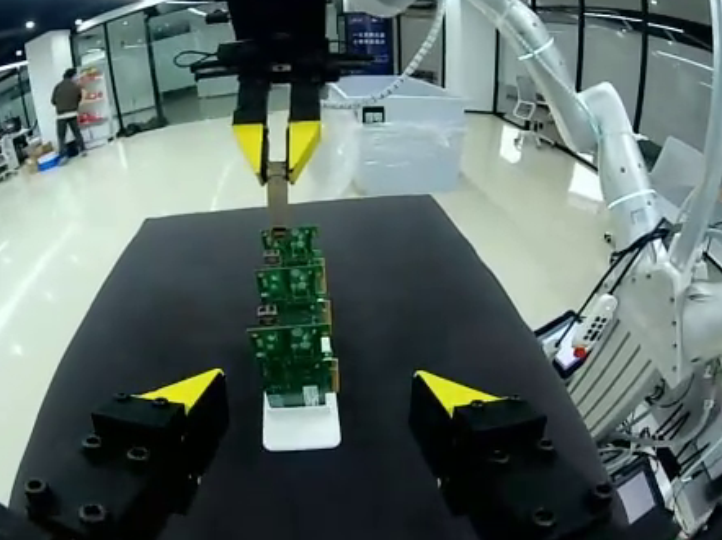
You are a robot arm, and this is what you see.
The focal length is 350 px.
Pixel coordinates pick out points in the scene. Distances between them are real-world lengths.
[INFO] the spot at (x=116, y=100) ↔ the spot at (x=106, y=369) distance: 6.09 m
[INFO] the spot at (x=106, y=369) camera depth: 0.36 m
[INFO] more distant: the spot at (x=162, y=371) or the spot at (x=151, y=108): the spot at (x=151, y=108)
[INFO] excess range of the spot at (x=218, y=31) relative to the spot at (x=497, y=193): 1.31 m
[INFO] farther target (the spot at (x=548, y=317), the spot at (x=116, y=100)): the spot at (x=116, y=100)
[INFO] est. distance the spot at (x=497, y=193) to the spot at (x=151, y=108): 5.29 m
